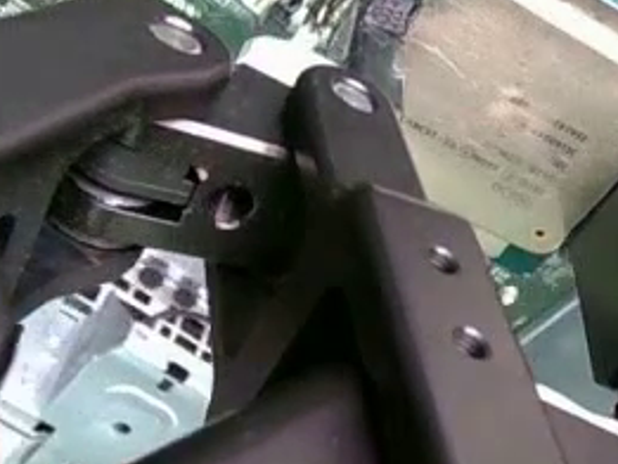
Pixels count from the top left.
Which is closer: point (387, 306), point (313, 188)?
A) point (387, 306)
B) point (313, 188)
A) point (387, 306)
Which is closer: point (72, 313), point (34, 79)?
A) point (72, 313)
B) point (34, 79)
B) point (34, 79)
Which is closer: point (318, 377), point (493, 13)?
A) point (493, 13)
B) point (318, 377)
B) point (318, 377)
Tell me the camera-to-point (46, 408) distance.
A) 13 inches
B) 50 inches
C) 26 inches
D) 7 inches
A) 13 inches
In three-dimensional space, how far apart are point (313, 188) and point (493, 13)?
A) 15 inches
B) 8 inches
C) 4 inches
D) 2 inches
D) 2 inches
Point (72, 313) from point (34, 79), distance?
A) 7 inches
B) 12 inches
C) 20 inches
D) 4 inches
B) 12 inches
